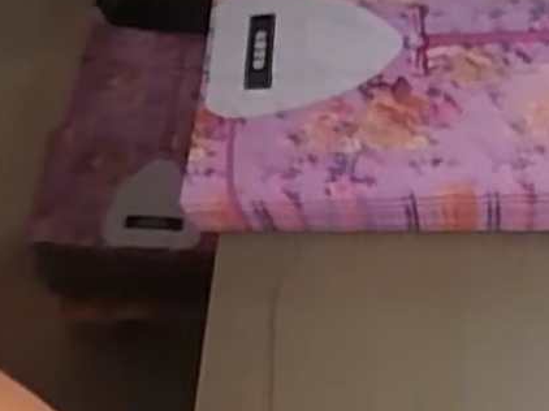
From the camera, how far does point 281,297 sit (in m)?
0.560

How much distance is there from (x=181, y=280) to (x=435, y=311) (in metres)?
0.728

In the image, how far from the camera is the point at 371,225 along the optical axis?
0.577m

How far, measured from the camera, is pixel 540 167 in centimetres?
55.1

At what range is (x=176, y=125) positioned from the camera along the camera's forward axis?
1360mm

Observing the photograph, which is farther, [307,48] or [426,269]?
[307,48]

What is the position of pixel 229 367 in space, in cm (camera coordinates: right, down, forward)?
(-2.7, 9.7, 55.1)

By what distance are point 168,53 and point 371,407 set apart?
97.6cm

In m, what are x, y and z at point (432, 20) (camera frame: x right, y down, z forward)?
(0.117, -0.138, 0.654)

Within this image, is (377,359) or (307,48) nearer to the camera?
(377,359)

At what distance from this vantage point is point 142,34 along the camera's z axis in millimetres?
1445

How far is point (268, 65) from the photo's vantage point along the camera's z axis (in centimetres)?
66.1

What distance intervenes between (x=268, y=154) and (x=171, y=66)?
2.773 ft

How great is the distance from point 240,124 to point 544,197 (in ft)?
0.698

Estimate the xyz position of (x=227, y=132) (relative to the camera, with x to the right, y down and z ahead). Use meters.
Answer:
(-0.033, -0.051, 0.622)

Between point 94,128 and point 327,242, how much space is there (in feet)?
2.749

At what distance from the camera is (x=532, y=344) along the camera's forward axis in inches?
21.42

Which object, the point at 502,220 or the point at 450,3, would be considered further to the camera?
the point at 450,3

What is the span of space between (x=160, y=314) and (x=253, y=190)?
75.0 cm

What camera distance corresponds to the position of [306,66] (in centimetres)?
65.4

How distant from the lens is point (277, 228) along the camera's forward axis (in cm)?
58.3
